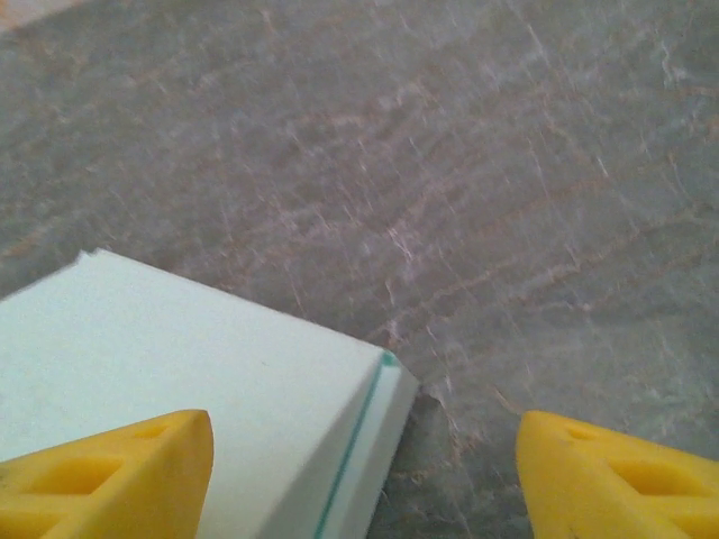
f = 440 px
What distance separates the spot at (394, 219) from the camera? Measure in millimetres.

206 millimetres.

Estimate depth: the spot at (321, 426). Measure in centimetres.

12.3 centimetres.

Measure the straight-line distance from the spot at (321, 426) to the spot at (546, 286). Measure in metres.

0.105 metres.

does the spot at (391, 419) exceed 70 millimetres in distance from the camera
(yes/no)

Yes.

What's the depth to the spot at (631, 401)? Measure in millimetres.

151 millimetres.

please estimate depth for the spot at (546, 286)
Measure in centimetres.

17.4 centimetres.

